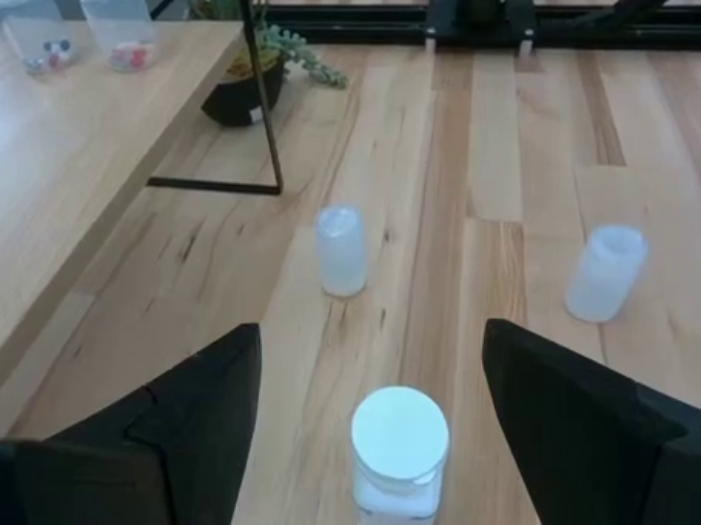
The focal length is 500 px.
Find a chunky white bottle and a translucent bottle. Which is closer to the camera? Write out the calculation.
Chunky white bottle: pixel (342, 254), depth ~ 32.7 cm
Translucent bottle: pixel (20, 0), depth ~ 28.0 cm
Comparison: 28.0 < 32.7
Answer: translucent bottle
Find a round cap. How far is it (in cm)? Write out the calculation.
Position in the image: (401, 436)
Edges: (352, 433), (447, 433)
Size in pixels = 447 - 352 = 95 px
Actual size ~ 3.8 cm
Depth = focal length * actual size / size in pixels = 500 * 3.8 / 95 = 20.0 cm
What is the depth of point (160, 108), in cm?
26.6
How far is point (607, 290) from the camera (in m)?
0.305
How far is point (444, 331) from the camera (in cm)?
33.2
